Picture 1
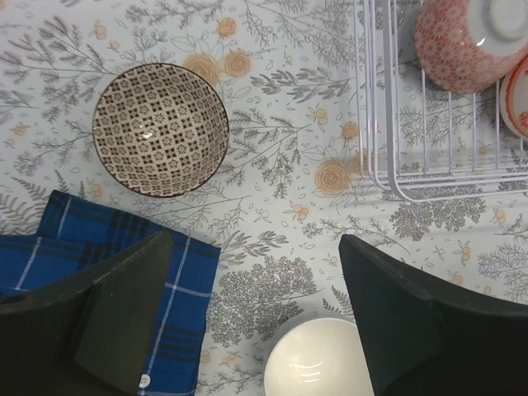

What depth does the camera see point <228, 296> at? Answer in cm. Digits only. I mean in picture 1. 35.8
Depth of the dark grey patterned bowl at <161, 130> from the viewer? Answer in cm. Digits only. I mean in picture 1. 33.0
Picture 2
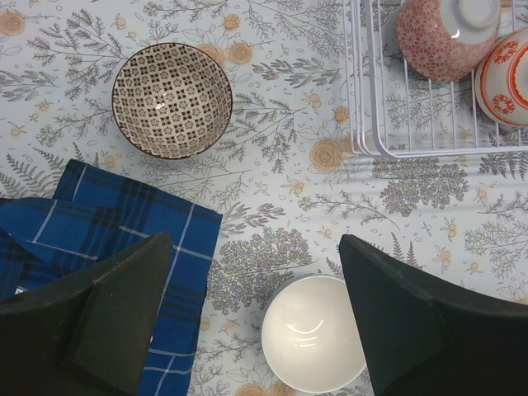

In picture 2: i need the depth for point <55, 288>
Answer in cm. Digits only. 8.2
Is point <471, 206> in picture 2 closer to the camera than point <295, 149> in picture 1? No
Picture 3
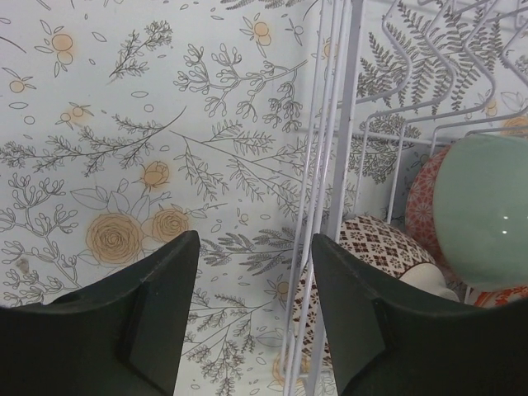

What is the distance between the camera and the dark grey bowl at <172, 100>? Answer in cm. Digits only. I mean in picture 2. 36.7
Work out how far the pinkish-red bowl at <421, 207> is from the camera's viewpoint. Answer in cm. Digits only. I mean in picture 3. 23.6
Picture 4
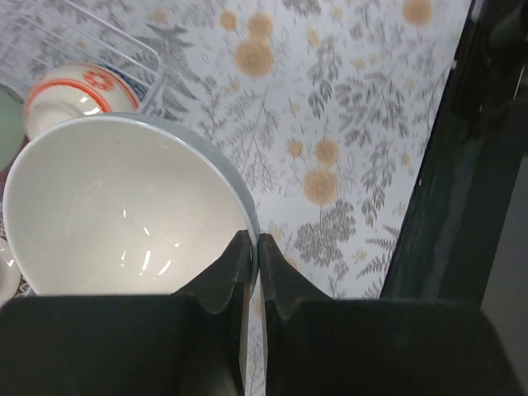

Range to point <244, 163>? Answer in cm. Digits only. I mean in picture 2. 38.4
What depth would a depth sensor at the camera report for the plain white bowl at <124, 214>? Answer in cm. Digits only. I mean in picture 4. 18.8
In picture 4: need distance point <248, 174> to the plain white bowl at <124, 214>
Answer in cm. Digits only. 20.2
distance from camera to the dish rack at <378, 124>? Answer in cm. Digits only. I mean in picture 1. 36.3
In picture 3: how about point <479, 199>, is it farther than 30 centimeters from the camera No
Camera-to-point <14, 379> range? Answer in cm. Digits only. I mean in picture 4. 2.9
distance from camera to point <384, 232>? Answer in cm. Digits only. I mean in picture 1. 37.1
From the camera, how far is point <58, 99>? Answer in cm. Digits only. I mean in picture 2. 36.5
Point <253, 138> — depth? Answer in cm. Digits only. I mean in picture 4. 37.8
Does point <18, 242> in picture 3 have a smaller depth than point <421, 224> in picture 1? Yes
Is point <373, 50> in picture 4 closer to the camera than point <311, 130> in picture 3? No
